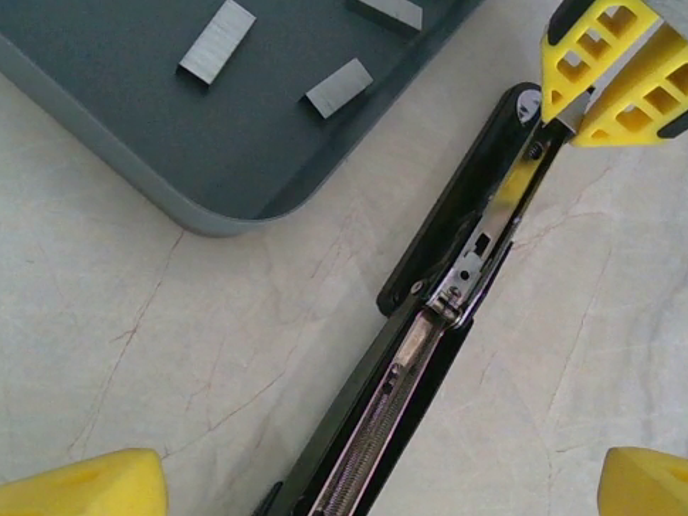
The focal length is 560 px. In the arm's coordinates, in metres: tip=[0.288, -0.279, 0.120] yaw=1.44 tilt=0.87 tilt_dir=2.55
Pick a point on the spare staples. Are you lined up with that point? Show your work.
Spare staples: at (216, 43)
Spot straight below the gripper: (232, 461)
Error right in the picture ≈ -0.021 m
Error up in the picture ≈ 0.143 m
Picture right, in the arm's axes = (cos(yaw), sin(yaw)) = (cos(1.44), sin(1.44)) = (0.130, 0.991)
Picture up, in the arm's axes = (-sin(yaw), cos(yaw)) = (-0.991, 0.130)
Move = error right × picture right + error up × picture up = -0.021 × (0.130, 0.991) + 0.143 × (-0.991, 0.130) = (-0.144, -0.002) m
Goal = tip + move = (0.288, -0.279) + (-0.144, -0.002) = (0.144, -0.281) m
Length of the move = √((-0.144)² + (-0.002)²) = 0.144 m
Lined up (within 0.02 m)? 0.144 ≥ 0.02, so no
